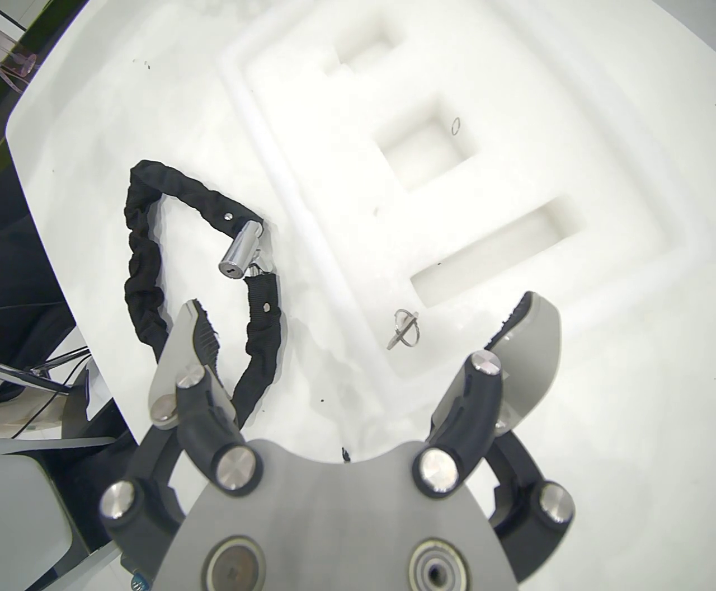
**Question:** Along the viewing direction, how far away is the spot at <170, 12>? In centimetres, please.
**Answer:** 27.6 cm

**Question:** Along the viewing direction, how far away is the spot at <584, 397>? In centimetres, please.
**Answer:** 16.7 cm

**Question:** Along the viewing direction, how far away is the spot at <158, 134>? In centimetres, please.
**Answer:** 27.0 cm

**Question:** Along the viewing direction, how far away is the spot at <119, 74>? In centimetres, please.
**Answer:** 29.1 cm

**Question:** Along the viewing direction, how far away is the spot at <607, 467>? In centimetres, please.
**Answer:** 16.1 cm

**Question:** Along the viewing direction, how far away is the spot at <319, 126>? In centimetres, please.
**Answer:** 19.4 cm

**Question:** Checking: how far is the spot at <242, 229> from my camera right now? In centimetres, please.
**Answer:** 21.9 cm

